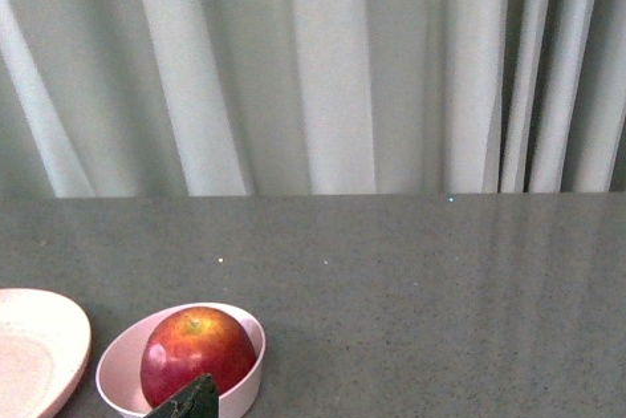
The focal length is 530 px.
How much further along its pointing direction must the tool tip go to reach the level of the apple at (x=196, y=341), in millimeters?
213mm.
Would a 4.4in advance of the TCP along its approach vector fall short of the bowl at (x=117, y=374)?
Yes.
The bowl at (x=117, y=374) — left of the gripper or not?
Yes.
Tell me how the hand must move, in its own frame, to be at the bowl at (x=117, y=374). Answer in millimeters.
Left 216mm / down 195mm / forward 226mm.
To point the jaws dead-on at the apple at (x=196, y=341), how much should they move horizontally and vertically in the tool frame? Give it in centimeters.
Left 14.3cm / down 15.3cm.
